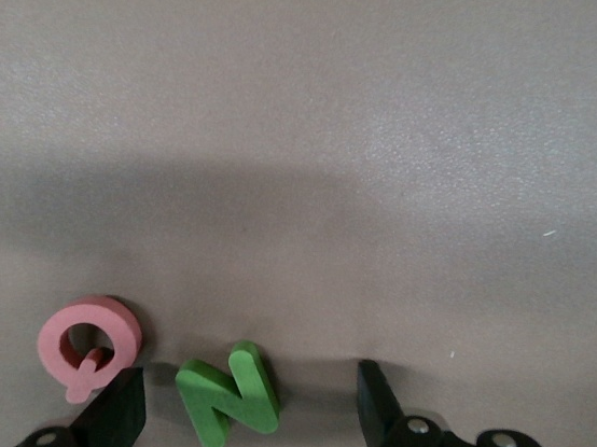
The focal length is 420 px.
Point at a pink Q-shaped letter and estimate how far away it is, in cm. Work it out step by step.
Location: (80, 373)
Edges: (49, 373), (129, 312)
Span in the image = sqrt((129 - 49)^2 + (373 - 312)^2) = 101 px
Physical span ≈ 3.6 cm
Distance from the camera = focal length * physical span / span in the image = 420 * 3.6 / 101 = 15.0 cm
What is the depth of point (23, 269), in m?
0.15
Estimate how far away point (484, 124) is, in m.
0.14
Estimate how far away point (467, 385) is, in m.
0.15
